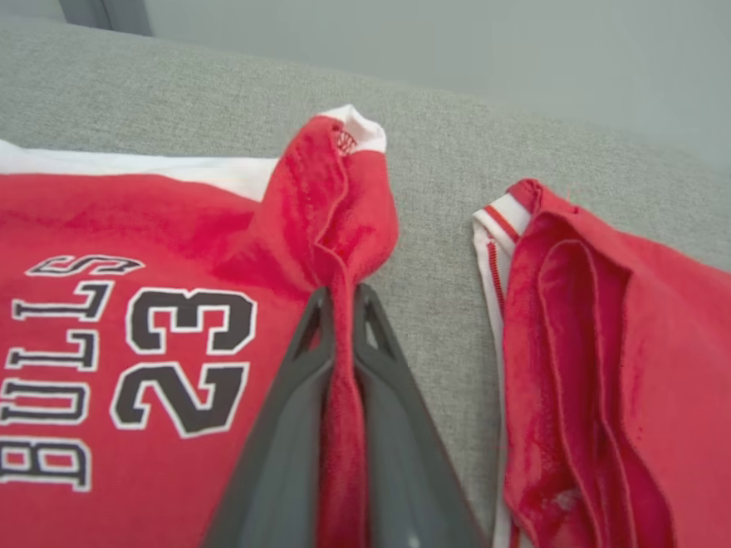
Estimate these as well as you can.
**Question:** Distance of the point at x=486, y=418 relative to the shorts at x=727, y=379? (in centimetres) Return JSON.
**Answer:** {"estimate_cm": 7.3}

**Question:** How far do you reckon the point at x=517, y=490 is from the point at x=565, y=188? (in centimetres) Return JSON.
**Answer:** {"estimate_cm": 15.1}

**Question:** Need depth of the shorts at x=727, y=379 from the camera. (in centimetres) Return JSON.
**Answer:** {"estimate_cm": 13.2}

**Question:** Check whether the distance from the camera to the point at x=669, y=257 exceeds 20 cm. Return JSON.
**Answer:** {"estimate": false}

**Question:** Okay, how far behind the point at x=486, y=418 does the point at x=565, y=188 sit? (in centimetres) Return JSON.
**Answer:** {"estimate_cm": 7.0}

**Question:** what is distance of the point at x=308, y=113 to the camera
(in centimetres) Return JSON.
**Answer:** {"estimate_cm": 20.3}

